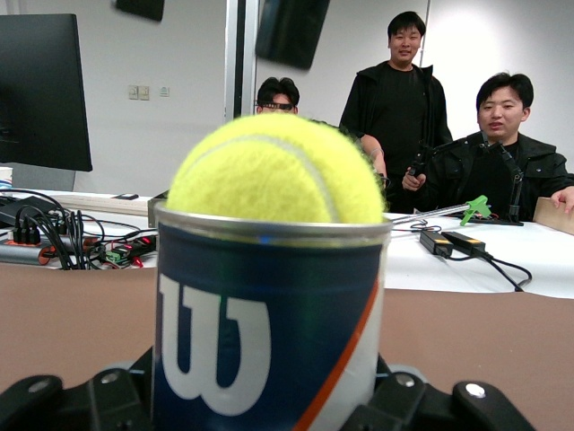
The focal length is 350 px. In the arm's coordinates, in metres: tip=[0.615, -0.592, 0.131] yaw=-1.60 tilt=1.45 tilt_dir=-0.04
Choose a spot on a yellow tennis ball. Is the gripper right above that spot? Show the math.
Yellow tennis ball: at (279, 171)
Going straight down, the gripper lands: below the picture
Gap right in the picture ≈ 0.001 m
Gap up in the picture ≈ -0.058 m (measured in the arm's xy plane; from this camera angle, the point appears above the landing spot)
Picture right, in the arm's axes = (cos(yaw), sin(yaw)) = (cos(-1.60), sin(-1.60)) = (-0.029, -1.000)
Picture up, in the arm's axes = (-sin(yaw), cos(yaw)) = (1.000, -0.029)
Move = gap right × picture right + gap up × picture up = 0.001 × (-0.029, -1.000) + (-0.058) × (1.000, -0.029) = (-0.058, 0.001) m
Goal = tip + move = (0.615, -0.592) + (-0.058, 0.001) = (0.557, -0.591) m
Length of the move = √((-0.058)² + 0.001²) = 0.058 m
Lined up (within 0.02 m)? 0.058 ≥ 0.02, so no
